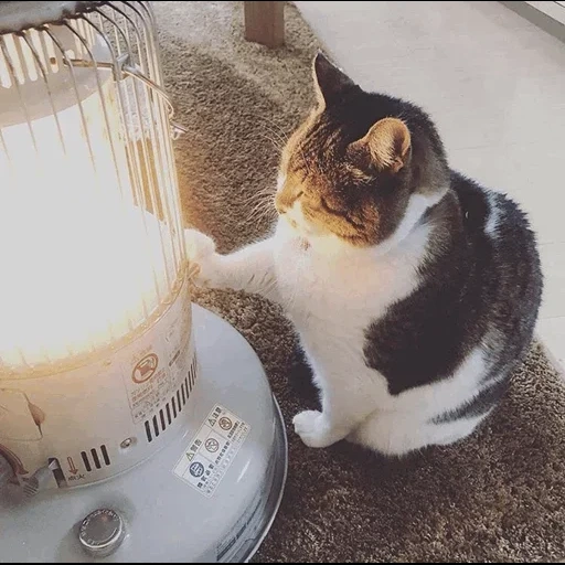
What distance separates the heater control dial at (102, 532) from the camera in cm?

101.7 cm.

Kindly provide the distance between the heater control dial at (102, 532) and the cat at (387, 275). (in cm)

34.0 cm.

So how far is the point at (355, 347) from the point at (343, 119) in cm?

21.4 cm.

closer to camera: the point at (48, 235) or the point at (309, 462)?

The point at (48, 235).

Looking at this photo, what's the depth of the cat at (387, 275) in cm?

111.5 cm.

